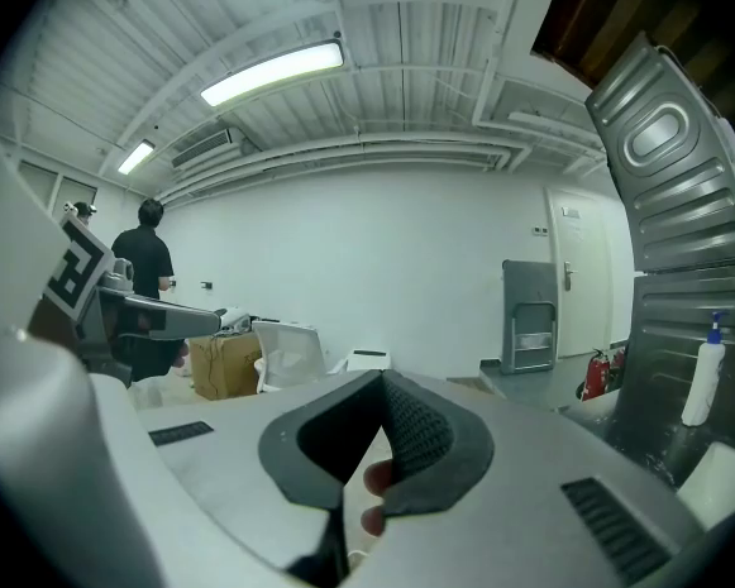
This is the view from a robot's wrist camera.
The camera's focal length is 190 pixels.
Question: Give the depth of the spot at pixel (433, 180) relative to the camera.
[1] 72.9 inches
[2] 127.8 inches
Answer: 1

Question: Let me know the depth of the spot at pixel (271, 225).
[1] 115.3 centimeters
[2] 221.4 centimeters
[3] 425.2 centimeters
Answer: 2

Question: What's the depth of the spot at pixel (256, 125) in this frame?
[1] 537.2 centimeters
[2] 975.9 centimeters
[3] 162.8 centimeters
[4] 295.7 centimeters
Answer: 3

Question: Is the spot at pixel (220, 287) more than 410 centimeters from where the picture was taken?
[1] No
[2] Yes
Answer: 1

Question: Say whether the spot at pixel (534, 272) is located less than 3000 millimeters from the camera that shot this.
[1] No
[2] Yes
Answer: 2

